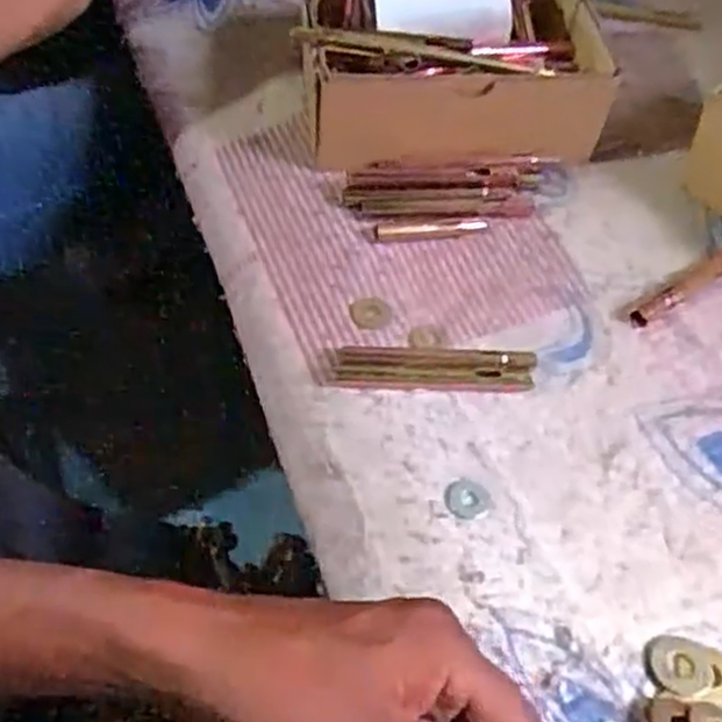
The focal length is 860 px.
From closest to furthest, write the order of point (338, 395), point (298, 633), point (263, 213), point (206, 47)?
point (298, 633)
point (338, 395)
point (263, 213)
point (206, 47)

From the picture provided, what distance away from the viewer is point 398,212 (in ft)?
1.695

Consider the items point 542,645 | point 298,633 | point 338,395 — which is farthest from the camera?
point 338,395

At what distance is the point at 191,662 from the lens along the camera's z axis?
28.6 centimetres

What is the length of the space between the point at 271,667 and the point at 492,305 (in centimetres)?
27.1

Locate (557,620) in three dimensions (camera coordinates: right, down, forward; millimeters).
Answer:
(86, 114, 403)

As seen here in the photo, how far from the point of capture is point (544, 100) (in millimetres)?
511

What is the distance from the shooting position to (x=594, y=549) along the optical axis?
42.2 centimetres

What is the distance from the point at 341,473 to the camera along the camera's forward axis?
0.437 meters

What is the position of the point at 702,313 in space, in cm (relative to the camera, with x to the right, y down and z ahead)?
(19.1, -2.8, 50.0)

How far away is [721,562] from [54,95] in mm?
588

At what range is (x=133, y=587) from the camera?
11.98 inches

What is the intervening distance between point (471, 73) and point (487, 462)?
226mm

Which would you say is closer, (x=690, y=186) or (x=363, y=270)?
(x=363, y=270)

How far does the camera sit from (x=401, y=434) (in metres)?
0.447

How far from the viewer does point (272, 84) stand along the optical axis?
1.902ft

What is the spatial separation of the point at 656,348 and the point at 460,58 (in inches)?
7.99

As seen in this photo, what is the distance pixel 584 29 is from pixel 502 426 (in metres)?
0.268

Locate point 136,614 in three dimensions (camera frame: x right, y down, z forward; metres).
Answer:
(-0.077, 0.086, 0.295)

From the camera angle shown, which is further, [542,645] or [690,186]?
[690,186]

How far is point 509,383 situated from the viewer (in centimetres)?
46.8

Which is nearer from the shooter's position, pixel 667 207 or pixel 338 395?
pixel 338 395

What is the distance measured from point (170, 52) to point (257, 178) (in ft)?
0.611
